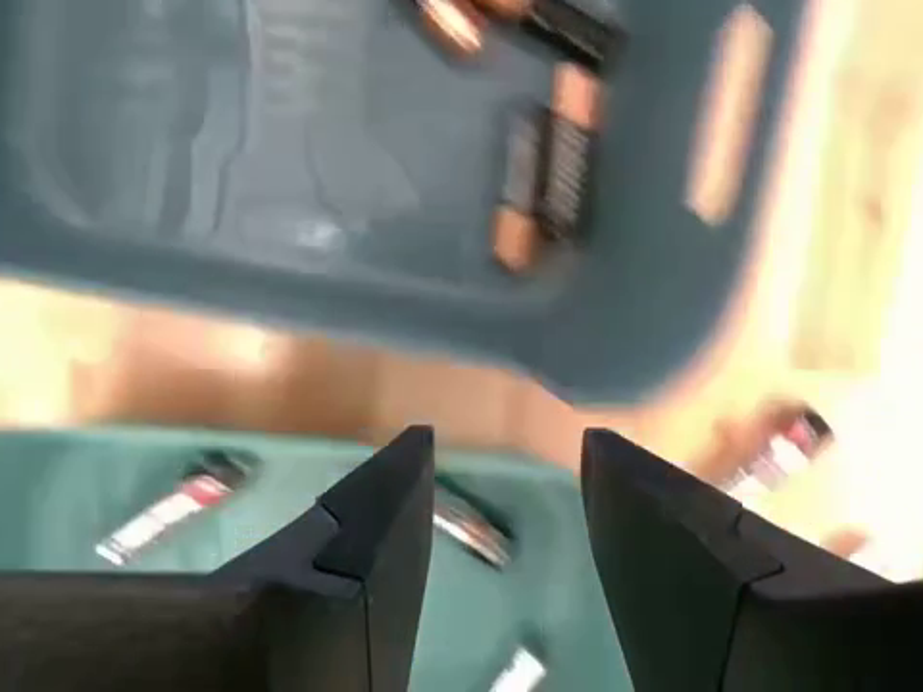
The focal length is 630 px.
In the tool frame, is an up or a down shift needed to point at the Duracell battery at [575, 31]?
Shift up.

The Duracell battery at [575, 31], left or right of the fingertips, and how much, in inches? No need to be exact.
Close to 1 in to the right.

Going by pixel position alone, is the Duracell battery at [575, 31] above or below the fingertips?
In the picture, the Duracell battery at [575, 31] is above the fingertips.

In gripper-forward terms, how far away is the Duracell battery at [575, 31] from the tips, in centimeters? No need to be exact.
11 cm forward.

